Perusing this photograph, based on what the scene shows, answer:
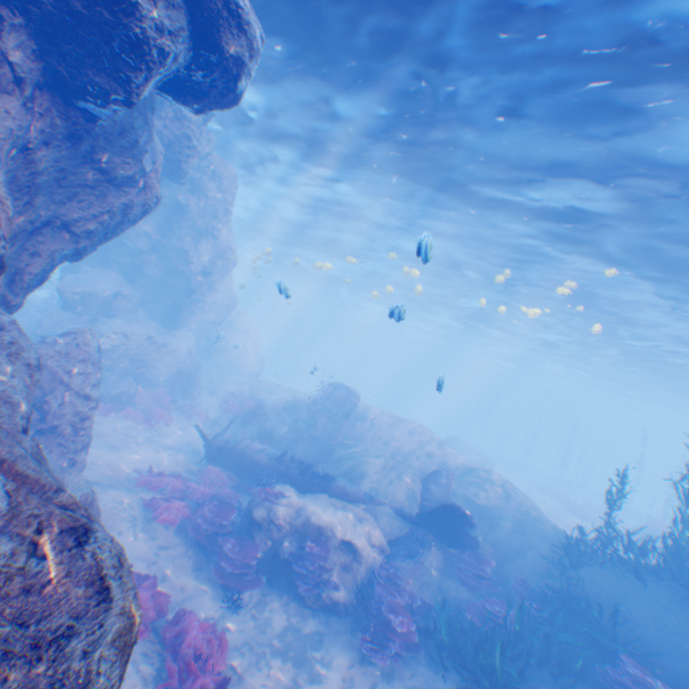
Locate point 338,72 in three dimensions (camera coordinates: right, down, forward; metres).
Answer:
(-0.16, -7.78, 11.93)

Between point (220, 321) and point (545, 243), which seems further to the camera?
point (220, 321)

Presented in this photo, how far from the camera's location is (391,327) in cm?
6745

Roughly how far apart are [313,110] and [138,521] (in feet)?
45.3

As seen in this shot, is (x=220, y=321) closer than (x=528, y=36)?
No

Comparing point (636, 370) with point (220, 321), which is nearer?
point (220, 321)

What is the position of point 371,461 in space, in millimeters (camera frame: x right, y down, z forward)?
(1027, 4340, 15847)

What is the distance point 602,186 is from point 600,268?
23.0 ft

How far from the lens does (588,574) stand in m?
12.4

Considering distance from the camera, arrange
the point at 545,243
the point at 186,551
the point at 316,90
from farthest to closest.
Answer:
the point at 545,243 → the point at 316,90 → the point at 186,551

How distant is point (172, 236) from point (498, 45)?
17.4 meters

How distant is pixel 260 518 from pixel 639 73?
1421 cm

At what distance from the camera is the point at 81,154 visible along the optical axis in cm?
824

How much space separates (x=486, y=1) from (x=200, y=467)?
55.7 ft

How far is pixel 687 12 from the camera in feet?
23.5

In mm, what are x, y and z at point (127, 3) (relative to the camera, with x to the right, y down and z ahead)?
(-3020, -4772, 5904)

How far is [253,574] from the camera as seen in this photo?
11699 mm

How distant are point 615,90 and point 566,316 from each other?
20839 millimetres

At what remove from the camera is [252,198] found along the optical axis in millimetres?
26161

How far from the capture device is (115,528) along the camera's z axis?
36.6 ft

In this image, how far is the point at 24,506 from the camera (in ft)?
12.2

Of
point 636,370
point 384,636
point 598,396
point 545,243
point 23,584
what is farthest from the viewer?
point 598,396

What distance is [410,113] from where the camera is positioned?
41.4ft
